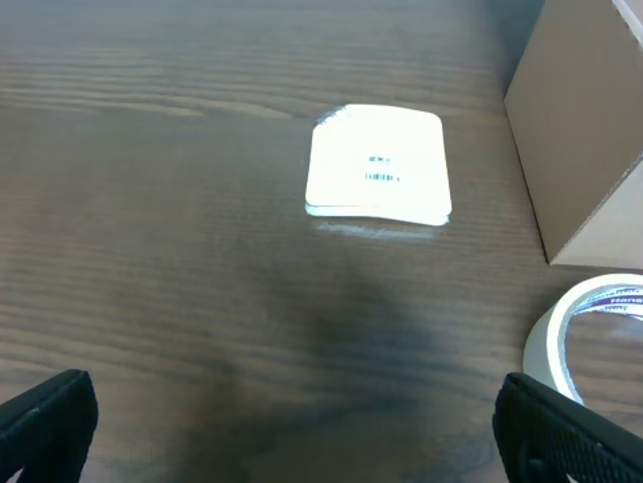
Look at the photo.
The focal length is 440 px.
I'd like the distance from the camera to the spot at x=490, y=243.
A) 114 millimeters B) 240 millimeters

B) 240 millimeters

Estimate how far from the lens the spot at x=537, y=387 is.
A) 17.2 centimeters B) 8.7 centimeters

B) 8.7 centimeters

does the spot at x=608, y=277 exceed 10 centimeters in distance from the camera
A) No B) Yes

B) Yes

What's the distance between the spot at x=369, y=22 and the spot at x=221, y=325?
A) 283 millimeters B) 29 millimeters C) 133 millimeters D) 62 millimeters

A) 283 millimeters

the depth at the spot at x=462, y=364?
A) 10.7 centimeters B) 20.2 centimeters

B) 20.2 centimeters

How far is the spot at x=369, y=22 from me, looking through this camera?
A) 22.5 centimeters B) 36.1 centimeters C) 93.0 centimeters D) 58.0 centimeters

B) 36.1 centimeters

